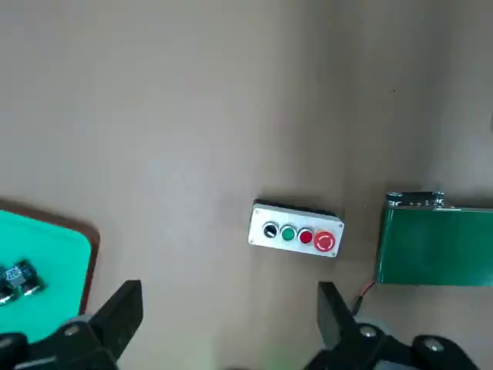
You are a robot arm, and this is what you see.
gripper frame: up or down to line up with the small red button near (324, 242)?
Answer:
Down.
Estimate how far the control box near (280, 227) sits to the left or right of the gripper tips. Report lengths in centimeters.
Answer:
Right 6.1cm.
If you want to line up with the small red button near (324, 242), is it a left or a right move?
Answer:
Right.
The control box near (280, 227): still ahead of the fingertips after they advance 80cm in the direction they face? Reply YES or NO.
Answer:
NO.
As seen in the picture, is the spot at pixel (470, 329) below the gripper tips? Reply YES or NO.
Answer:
YES.
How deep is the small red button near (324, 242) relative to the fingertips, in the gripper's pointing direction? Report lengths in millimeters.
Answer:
382mm.
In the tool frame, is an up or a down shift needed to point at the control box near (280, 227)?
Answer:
Down.
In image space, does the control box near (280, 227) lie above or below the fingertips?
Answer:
Above.
